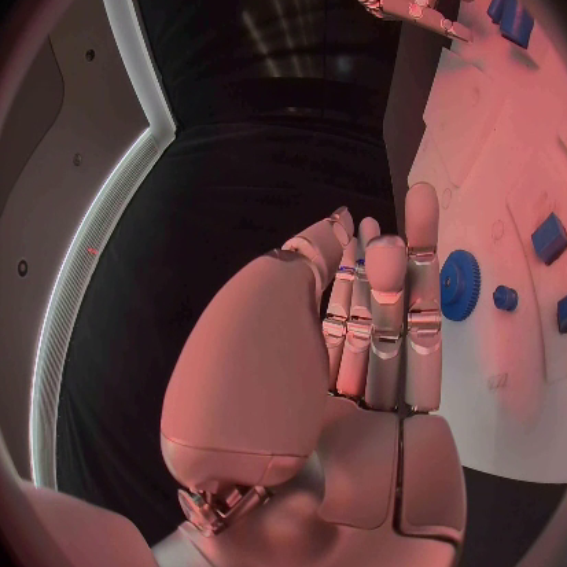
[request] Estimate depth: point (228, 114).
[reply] 1259 millimetres.
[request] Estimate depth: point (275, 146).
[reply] 1015 millimetres.
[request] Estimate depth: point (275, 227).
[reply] 805 millimetres.
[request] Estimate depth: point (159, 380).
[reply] 655 millimetres.
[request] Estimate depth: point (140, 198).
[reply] 1104 millimetres.
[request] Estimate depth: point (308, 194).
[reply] 843 millimetres.
